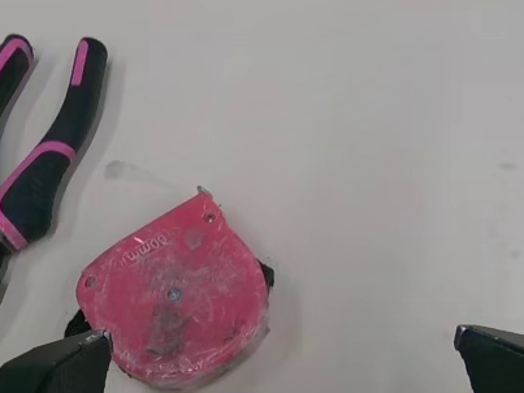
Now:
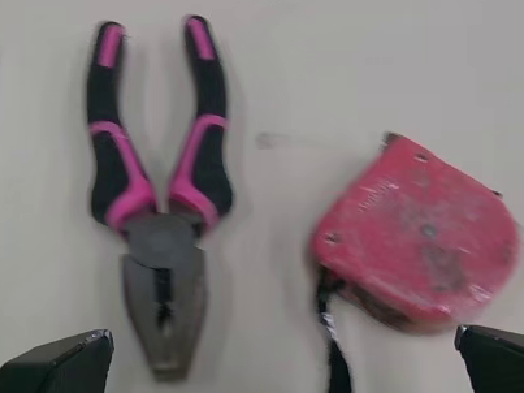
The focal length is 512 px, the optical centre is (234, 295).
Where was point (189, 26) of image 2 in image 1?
[78, 49]
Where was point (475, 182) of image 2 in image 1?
[245, 254]
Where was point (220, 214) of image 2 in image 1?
[27, 236]
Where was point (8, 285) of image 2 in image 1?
out of view
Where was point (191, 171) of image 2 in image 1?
[4, 194]
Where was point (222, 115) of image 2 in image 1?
[74, 140]
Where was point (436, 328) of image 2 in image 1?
[153, 386]
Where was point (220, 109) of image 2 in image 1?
[73, 135]
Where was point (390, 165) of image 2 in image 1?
[175, 221]
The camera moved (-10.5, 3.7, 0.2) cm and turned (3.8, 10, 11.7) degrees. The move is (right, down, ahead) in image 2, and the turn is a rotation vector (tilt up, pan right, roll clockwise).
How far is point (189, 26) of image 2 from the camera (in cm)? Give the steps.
Same point in image 1: (78, 49)
Lens distortion: small
Without the rotation = (78, 49) rotated by (-3.8, -10, -11.7) degrees = (-67, 119)
Shift in x = -67 − 189 = -256 px
Pixels from centre = -67 − 234 = -301 px
Depth = (focal length × move right − pixels from centre × move ahead) ÷ shift = (512 × (-10.5) − (-301) × 0.2) ÷ (-256) = (-5376 − (-60.2)) ÷ (-256) = -5315.8 ÷ (-256) = 20.8 cm
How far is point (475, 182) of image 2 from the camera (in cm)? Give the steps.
Same point in image 1: (245, 254)
Lens distortion: small
Without the rotation = (245, 254) rotated by (-3.8, -10, -11.7) degrees = (151, 295)
Shift in x = 151 − 475 = -324 px
Pixels from centre = 151 − 234 = -83 px
Depth = (focal length × move right − pixels from centre × move ahead) ÷ shift = (512 × (-10.5) − (-83) × 0.2) ÷ (-324) = (-5376 − (-16.6)) ÷ (-324) = -5359.4 ÷ (-324) = 16.5 cm
